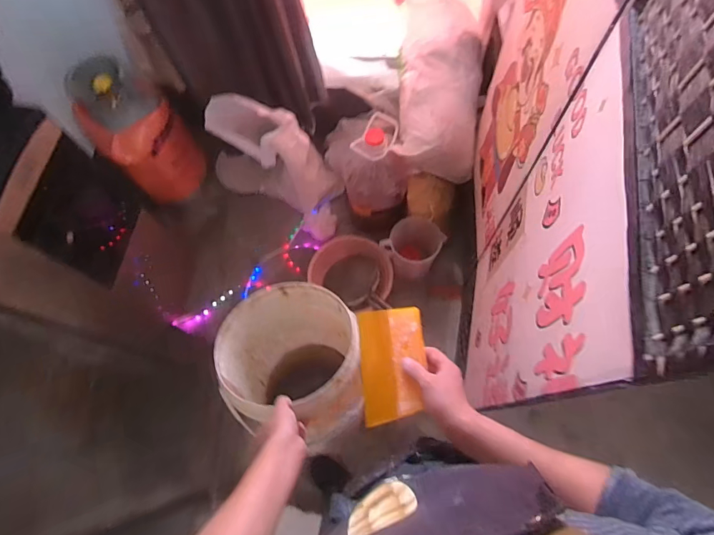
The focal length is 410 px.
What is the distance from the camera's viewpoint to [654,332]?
0.38m

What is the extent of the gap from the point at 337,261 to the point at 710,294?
1.45 metres

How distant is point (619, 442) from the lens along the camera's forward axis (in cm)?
155.1

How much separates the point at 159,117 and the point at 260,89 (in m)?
0.41

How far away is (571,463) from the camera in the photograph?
19.67 inches

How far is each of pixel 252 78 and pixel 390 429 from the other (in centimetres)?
147.8

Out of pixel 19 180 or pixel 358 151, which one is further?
pixel 358 151

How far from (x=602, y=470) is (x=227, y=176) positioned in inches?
68.92

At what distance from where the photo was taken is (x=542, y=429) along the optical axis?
1515mm

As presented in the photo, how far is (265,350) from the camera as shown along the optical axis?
107.4 centimetres

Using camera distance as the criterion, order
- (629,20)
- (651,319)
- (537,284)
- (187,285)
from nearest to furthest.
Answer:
(651,319) → (629,20) → (537,284) → (187,285)

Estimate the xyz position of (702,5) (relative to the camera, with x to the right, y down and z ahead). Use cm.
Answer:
(33.3, -25.3, 39.5)

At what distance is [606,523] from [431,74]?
1.43 meters

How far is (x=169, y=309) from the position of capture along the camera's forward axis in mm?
1727

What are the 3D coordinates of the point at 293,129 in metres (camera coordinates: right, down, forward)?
(-0.204, -0.446, 1.318)

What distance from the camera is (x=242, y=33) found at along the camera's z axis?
1.32 meters

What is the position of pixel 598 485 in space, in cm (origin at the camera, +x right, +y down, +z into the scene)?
(27.6, 24.9, 46.7)

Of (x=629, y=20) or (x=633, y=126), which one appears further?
(x=629, y=20)

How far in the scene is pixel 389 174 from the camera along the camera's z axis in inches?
61.10

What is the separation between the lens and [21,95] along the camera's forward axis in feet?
3.89

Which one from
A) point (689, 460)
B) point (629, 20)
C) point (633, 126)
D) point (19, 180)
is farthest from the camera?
point (689, 460)

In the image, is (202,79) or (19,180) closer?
(19,180)

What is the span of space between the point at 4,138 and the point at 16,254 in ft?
2.03
